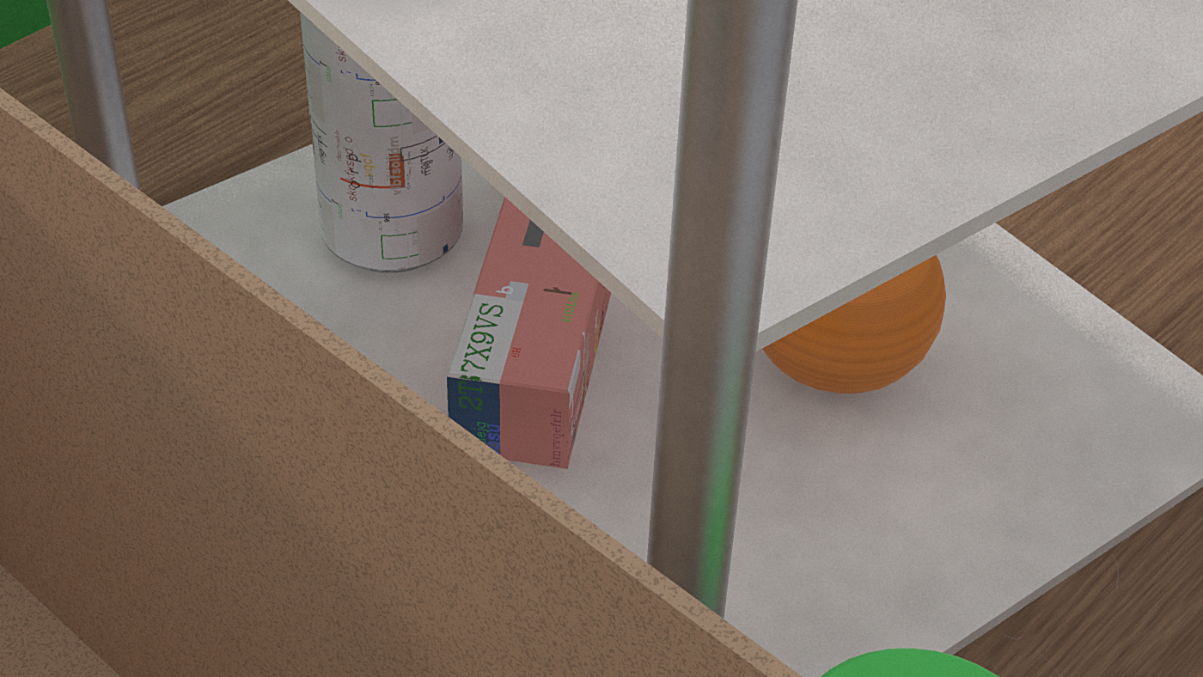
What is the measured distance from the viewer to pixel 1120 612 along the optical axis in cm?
61.4

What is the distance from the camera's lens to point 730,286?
0.384 meters

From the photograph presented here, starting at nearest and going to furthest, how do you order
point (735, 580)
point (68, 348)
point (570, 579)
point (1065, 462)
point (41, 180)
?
point (570, 579)
point (41, 180)
point (68, 348)
point (735, 580)
point (1065, 462)

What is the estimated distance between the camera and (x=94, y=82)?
0.668m

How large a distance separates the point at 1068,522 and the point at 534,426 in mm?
177

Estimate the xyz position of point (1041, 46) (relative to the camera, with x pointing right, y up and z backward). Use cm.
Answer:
(11.3, 7.5, -49.8)

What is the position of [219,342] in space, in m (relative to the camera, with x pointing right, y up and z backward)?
(-0.081, -0.001, -0.409)

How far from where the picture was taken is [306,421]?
0.398 m

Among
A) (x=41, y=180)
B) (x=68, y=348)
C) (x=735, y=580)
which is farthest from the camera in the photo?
(x=735, y=580)

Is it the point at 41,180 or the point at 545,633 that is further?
the point at 41,180

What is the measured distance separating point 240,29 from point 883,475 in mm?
355

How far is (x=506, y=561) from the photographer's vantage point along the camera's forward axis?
36.7 centimetres

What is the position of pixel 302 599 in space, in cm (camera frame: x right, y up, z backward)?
(-6.9, -6.0, -44.9)

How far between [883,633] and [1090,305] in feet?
0.581

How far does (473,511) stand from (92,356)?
0.463 ft

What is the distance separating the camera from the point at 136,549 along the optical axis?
1.681ft

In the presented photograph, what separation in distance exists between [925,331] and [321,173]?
0.219 meters

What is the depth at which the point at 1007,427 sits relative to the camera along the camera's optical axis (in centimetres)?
66.3

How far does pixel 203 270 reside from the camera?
396mm

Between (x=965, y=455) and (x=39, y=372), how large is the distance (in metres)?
0.311

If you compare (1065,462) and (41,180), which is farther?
(1065,462)

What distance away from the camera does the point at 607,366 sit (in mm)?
678

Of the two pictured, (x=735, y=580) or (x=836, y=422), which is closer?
(x=735, y=580)
